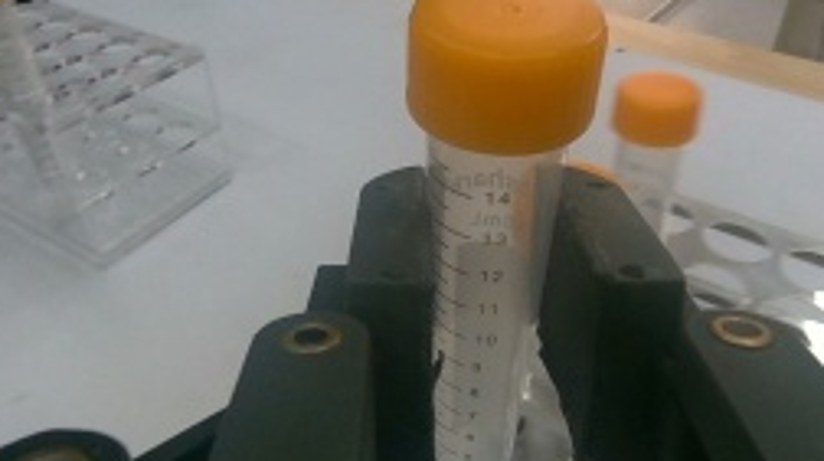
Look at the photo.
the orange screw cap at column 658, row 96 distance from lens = 0.170 metres
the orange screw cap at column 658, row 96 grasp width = 0.019 metres
